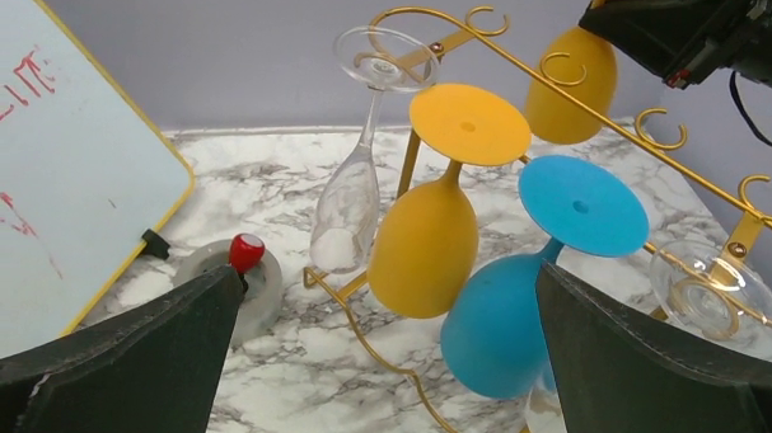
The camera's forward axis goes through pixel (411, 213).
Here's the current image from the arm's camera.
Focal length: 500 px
where is the red knob relative to the camera? answer as x, y, z in inches, using x right, y up, z backward.
Answer: [-6.7, -1.5, -20.4]
